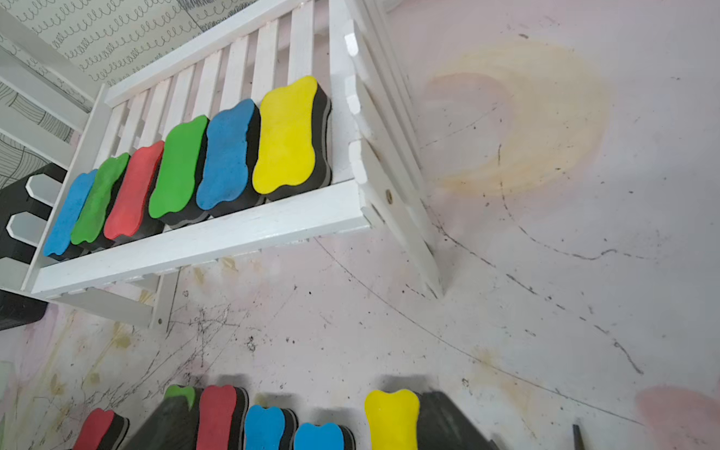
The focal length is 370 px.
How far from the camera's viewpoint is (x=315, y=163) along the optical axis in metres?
0.180

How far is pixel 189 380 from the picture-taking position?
1.105 feet

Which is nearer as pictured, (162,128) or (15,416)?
(162,128)

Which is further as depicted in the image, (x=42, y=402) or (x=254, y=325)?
(x=42, y=402)

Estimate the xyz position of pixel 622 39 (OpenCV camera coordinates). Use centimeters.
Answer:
(20.0, -13.6, 31.7)

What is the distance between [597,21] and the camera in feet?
1.085

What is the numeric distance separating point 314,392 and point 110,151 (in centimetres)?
27.3

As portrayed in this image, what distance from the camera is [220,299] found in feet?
1.186

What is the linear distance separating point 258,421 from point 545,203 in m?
0.259

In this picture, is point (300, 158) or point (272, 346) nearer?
point (300, 158)

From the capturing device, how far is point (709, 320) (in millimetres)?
235

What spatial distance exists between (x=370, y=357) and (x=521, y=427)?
9.9 centimetres

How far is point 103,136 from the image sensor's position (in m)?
0.324

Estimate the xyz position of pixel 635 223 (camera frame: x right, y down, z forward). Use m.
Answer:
(0.170, -0.002, 0.265)

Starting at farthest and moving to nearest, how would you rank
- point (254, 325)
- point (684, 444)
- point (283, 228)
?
point (254, 325) > point (684, 444) > point (283, 228)

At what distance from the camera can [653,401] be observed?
0.229m

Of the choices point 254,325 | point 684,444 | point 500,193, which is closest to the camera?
point 684,444

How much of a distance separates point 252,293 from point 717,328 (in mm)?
317

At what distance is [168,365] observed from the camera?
0.352 meters

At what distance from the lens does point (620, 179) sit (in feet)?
0.913

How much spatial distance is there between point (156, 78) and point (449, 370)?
34.0 centimetres

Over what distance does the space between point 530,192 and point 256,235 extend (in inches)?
8.27

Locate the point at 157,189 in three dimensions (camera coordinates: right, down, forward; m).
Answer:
(-0.132, -0.021, 0.218)
